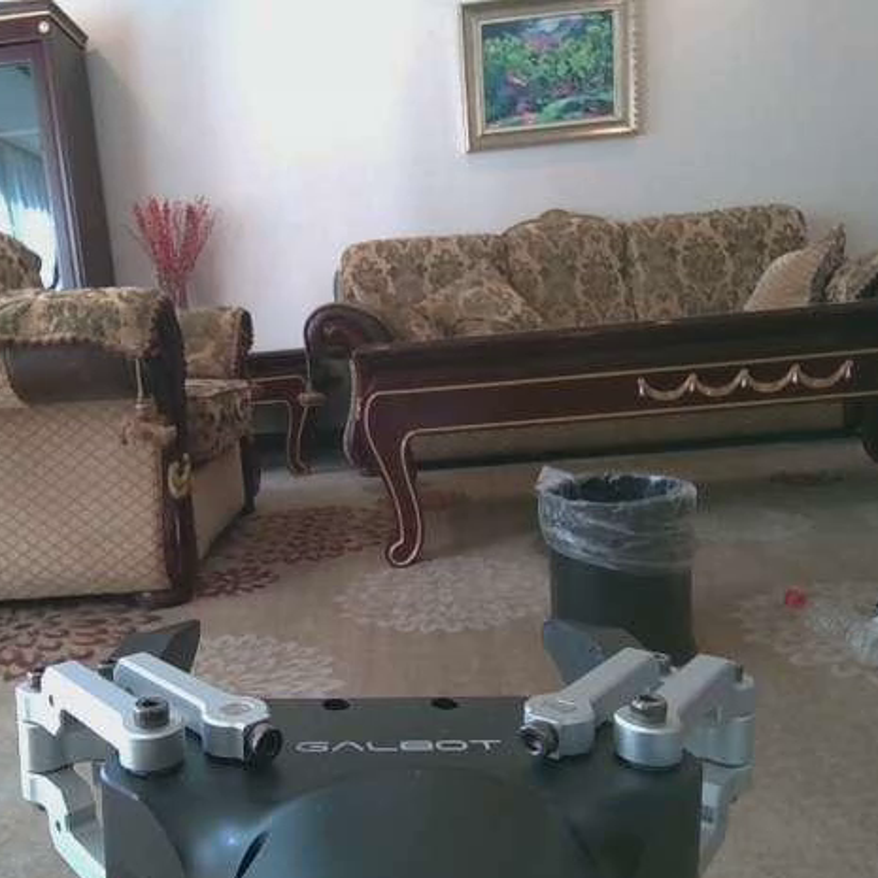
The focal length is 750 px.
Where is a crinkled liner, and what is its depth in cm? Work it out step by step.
Location: (627, 523)
Edges: (540, 523), (692, 523)
Span in the image = 692 − 540 = 152 px
Actual span ≈ 21.6 cm
Depth = focal length × actual span ÷ span in the image = 750 × 21.6 ÷ 152 = 106.6 cm
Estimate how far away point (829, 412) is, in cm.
260.3
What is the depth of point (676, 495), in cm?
108.2
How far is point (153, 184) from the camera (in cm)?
363.1
